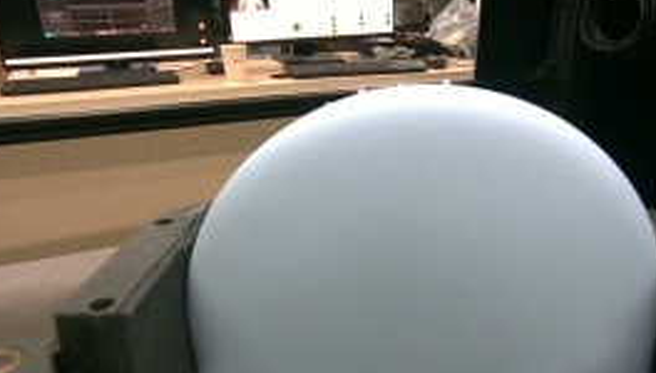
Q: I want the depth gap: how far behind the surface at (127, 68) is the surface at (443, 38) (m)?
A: 0.27
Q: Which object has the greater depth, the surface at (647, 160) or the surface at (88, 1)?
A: surface at (88, 1)
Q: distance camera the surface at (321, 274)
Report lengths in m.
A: 0.08
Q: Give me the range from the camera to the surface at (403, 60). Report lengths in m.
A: 1.84
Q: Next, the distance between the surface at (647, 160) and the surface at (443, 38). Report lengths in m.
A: 1.01
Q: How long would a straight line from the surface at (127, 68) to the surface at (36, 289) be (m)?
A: 0.92
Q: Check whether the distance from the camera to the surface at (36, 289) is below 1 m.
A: No.
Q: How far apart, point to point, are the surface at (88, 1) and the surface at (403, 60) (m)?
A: 0.99
